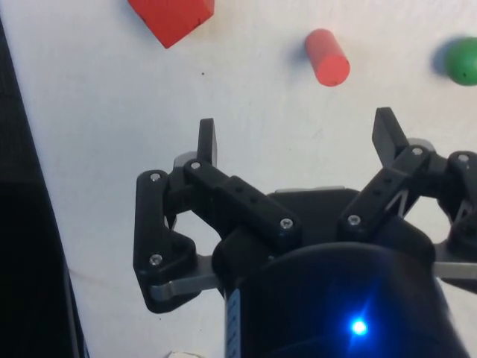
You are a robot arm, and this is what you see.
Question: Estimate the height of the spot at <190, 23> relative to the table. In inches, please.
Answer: Approx. 2.1 inches

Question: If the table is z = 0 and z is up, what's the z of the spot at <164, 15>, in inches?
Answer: Approx. 2.1 inches

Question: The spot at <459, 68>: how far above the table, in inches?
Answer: Approx. 1.2 inches

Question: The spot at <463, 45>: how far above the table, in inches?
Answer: Approx. 0.9 inches

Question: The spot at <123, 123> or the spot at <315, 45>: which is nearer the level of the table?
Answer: The spot at <123, 123>

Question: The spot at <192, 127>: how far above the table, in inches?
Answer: Approx. 0.0 inches

